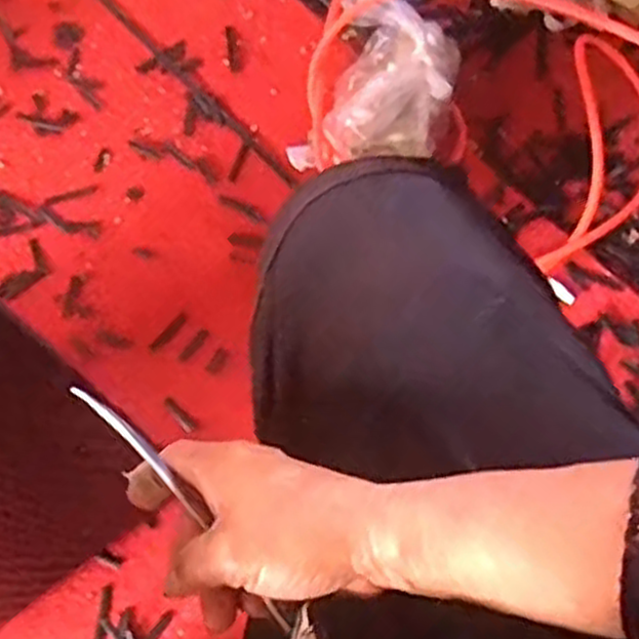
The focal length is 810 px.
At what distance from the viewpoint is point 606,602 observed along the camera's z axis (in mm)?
290

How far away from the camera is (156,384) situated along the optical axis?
838 mm

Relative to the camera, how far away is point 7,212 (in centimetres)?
88.9

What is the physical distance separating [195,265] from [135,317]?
83mm

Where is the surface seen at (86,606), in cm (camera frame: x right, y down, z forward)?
(-22.0, 27.1, 78.0)

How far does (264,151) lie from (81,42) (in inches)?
10.39

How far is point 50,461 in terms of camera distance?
0.557 metres

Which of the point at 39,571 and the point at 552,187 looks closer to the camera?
the point at 39,571

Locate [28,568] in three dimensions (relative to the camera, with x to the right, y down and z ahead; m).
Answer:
(-0.199, 0.170, 0.563)

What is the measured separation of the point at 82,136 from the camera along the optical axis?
901mm

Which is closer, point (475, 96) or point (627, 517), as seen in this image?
point (627, 517)

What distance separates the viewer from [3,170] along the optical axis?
0.902 metres

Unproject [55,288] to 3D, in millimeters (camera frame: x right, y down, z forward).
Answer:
(-280, -33, 864)

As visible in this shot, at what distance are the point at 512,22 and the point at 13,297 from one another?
25.24 inches

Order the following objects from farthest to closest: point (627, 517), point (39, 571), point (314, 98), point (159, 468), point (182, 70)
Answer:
point (182, 70) > point (314, 98) > point (39, 571) > point (159, 468) > point (627, 517)

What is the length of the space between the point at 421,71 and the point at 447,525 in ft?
1.887

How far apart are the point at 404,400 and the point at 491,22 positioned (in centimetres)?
69.7

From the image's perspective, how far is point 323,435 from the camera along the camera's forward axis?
37.3 centimetres

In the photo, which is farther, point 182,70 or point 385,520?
point 182,70

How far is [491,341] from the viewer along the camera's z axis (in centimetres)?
35.0

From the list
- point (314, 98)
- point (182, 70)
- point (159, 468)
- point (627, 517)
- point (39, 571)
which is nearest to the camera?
point (627, 517)

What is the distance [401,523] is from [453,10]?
0.760 meters

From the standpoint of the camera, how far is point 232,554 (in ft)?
1.028
